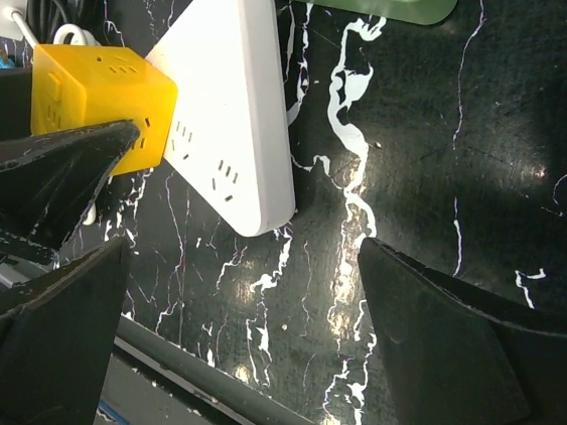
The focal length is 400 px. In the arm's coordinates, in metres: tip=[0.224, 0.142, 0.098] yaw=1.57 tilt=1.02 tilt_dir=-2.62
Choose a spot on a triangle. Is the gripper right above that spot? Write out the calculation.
Triangle: at (225, 98)
Spot straight below the gripper: (344, 222)
Error right in the image ≈ -0.045 m
Error up in the image ≈ 0.067 m
Image right, in the arm's axes = (cos(yaw), sin(yaw)) = (cos(1.57), sin(1.57)) = (0.001, 1.000)
Image up, in the arm's axes = (-sin(yaw), cos(yaw)) = (-1.000, 0.001)
Move = error right × image right + error up × image up = -0.045 × (0.001, 1.000) + 0.067 × (-1.000, 0.001) = (-0.067, -0.045) m
Goal = tip + move = (0.224, 0.142) + (-0.067, -0.045) = (0.157, 0.097) m
Distance to move = √((-0.067)² + (-0.045)²) = 0.081 m
Lined up (within 0.02 m)? 0.081 ≥ 0.02, so no
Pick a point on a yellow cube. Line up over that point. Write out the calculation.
Yellow cube: at (99, 98)
Spot straight below the gripper: (344, 222)
Error right in the image ≈ -0.094 m
Error up in the image ≈ 0.067 m
Image right, in the arm's axes = (cos(yaw), sin(yaw)) = (cos(1.57), sin(1.57)) = (0.001, 1.000)
Image up, in the arm's axes = (-sin(yaw), cos(yaw)) = (-1.000, 0.001)
Move = error right × image right + error up × image up = -0.094 × (0.001, 1.000) + 0.067 × (-1.000, 0.001) = (-0.067, -0.094) m
Goal = tip + move = (0.224, 0.142) + (-0.067, -0.094) = (0.157, 0.048) m
Distance to move = √((-0.067)² + (-0.094)²) = 0.115 m
Lined up already (within 0.02 m)? 0.115 ≥ 0.02, so no
